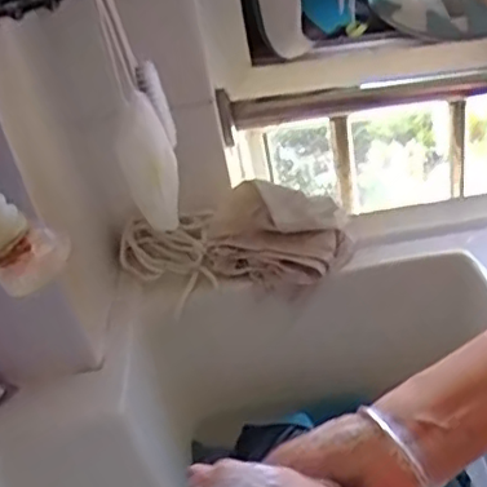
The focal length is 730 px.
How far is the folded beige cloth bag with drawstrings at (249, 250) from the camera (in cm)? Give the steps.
Opposite edges: (119, 257), (346, 226)
Real size ≈ 22.7 cm
Size in the image = √((346 − 119)² + (257 − 226)²) = 229 px
Depth = focal length × real size ÷ size in the image = 730 × 22.7 ÷ 229 = 72.4 cm
